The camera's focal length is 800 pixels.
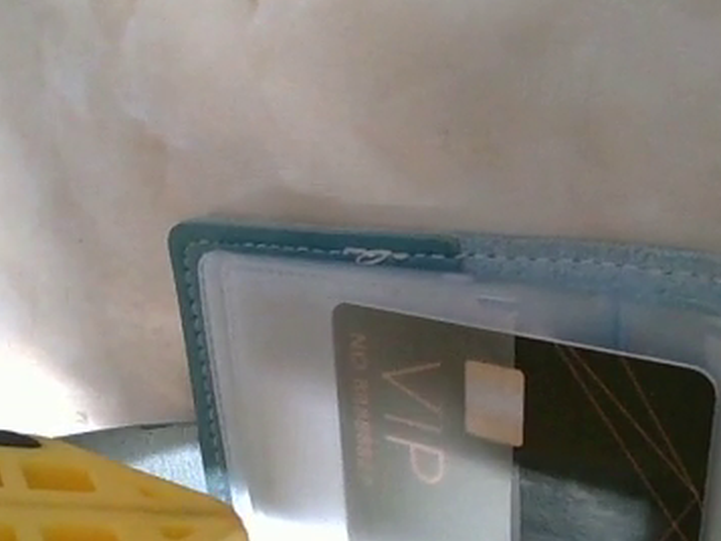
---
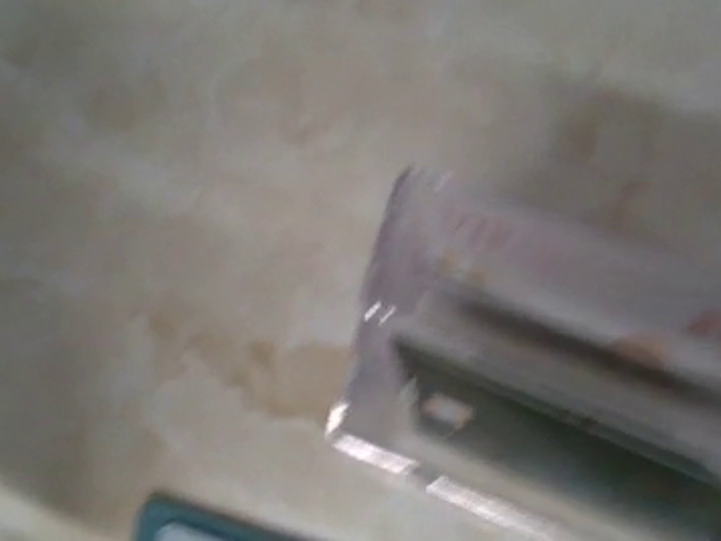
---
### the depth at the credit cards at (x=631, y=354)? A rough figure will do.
0.18 metres

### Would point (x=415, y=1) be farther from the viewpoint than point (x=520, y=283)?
Yes

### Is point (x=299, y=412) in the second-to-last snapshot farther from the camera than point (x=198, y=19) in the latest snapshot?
No

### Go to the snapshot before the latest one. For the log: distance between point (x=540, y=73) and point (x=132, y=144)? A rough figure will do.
0.08 metres

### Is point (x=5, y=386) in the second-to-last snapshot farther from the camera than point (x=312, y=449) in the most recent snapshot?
No

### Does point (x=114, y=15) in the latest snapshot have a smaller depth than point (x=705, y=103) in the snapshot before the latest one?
No

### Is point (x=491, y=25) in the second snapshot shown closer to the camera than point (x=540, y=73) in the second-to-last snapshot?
No

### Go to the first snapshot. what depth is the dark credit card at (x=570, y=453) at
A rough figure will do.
0.10 metres

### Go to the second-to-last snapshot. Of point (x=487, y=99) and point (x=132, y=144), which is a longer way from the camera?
Point (x=132, y=144)

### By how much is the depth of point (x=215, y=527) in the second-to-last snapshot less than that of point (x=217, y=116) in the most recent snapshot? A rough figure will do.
0.15 metres

